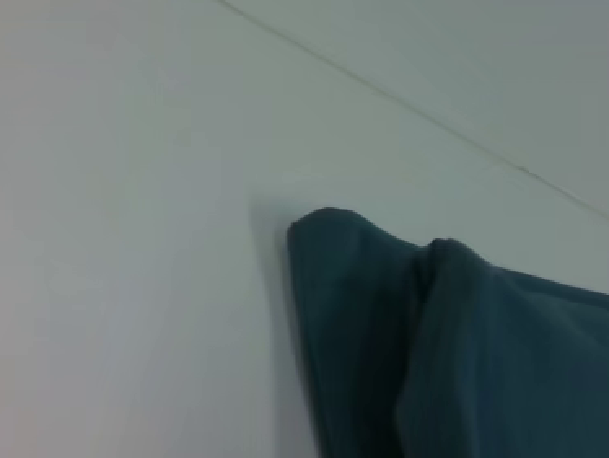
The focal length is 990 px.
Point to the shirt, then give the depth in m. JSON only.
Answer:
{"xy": [556, 418], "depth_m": 0.252}

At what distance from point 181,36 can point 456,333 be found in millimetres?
128

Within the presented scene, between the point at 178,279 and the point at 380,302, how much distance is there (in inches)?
2.25

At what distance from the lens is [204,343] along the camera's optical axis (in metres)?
0.235

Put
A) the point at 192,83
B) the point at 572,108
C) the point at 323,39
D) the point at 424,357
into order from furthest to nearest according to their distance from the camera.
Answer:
the point at 572,108, the point at 323,39, the point at 192,83, the point at 424,357

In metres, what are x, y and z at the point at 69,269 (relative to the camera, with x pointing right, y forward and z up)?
(-0.053, 0.224, -0.009)

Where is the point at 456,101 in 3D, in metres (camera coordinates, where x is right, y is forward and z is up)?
(0.058, 0.378, 0.049)

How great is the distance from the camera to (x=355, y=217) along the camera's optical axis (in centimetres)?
27.9

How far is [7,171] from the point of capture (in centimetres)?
23.0

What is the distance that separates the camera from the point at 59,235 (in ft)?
0.749

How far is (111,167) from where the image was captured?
0.823 ft

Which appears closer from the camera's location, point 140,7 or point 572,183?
point 140,7

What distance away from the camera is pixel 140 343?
22.4 cm

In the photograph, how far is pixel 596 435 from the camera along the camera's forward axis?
26.0 centimetres

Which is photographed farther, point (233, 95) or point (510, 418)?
point (233, 95)

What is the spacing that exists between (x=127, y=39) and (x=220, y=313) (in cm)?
9.1

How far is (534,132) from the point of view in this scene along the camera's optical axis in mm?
400

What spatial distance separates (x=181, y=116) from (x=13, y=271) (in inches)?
3.16
